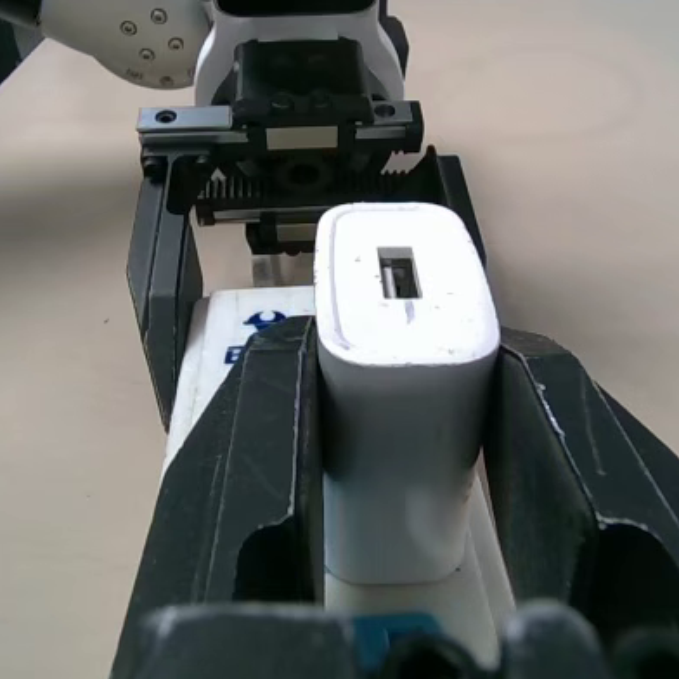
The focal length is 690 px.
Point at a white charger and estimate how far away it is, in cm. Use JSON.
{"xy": [406, 378], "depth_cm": 8.0}
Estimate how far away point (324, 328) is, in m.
0.09
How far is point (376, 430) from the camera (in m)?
0.08
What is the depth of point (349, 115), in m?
0.18
